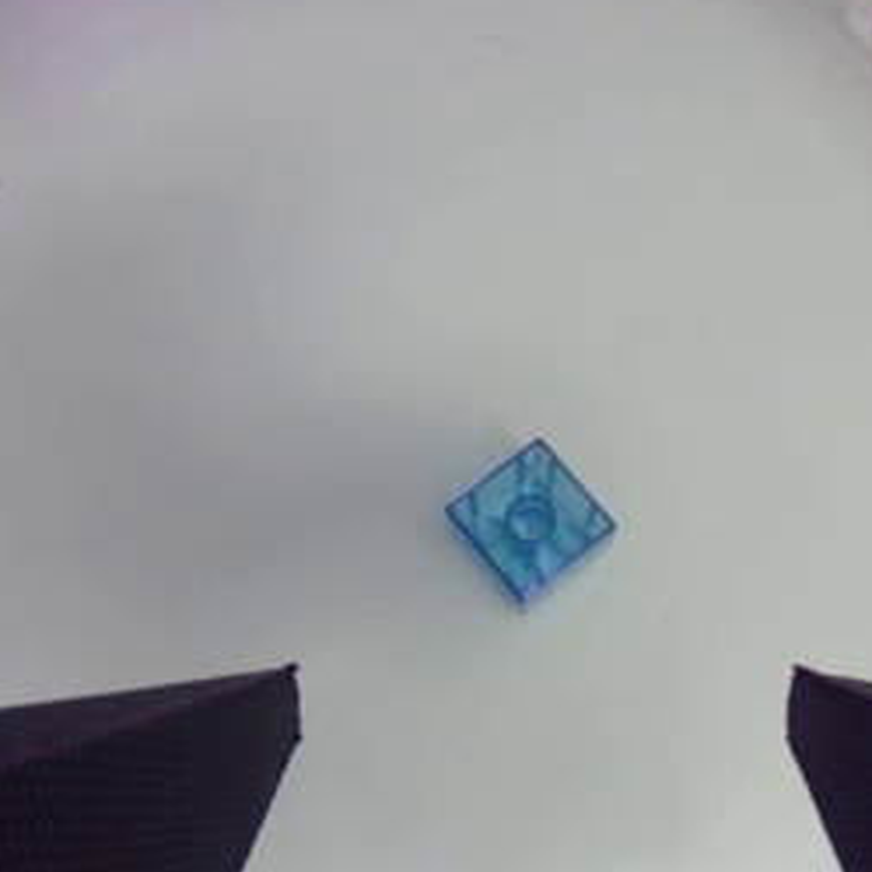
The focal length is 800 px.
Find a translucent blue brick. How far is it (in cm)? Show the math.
Position in the image: (534, 523)
Edges: (495, 473), (569, 566)
Size in pixels = √((569 − 495)² + (566 − 473)²) = 119 px
Real size ≈ 3.1 cm
Depth = focal length × real size / size in pixels = 800 × 3.1 / 119 = 20.8 cm
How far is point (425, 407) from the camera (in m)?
0.236
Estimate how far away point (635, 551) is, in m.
0.223
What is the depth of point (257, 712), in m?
0.093
